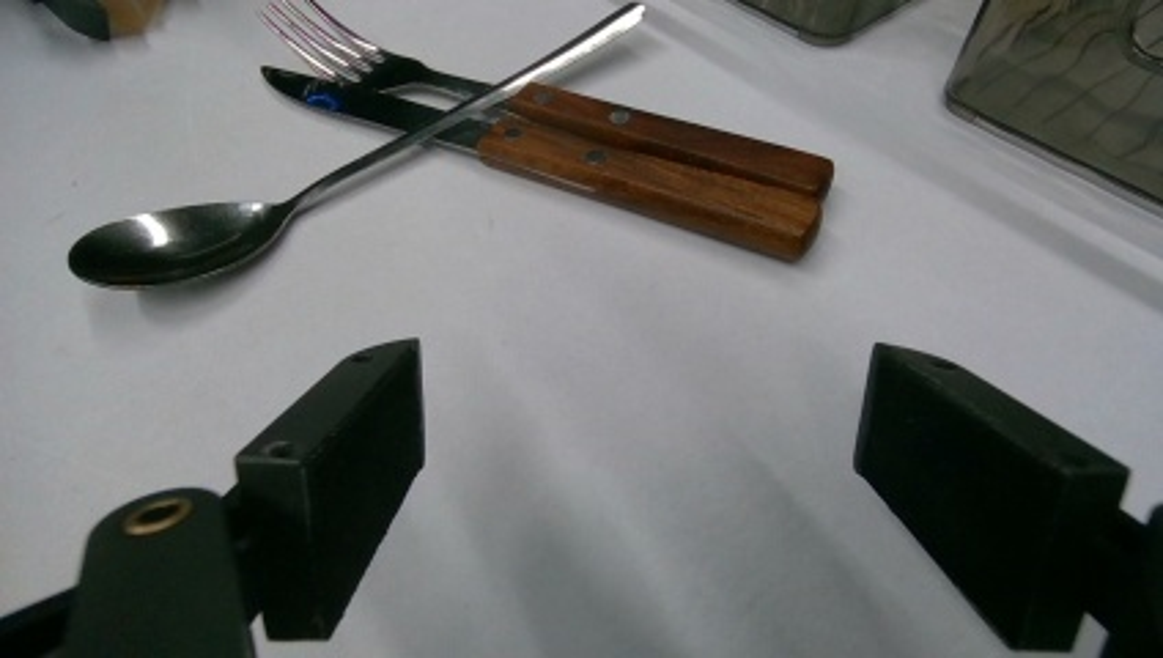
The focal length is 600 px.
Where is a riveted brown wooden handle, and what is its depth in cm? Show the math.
Pixel: (711, 149)
Edges: (513, 98), (829, 180)
Size in the image = sqrt((829 - 513)^2 + (180 - 98)^2) = 326 px
Actual size ≈ 9.5 cm
Distance from the camera = focal length * actual size / size in the image = 600 * 9.5 / 326 = 17.5 cm
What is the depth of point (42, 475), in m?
0.132
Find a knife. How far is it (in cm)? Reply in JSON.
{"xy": [744, 212], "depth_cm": 14.7}
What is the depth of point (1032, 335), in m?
0.130
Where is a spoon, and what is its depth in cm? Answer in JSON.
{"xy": [171, 245], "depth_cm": 15.9}
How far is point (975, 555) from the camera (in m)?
0.070
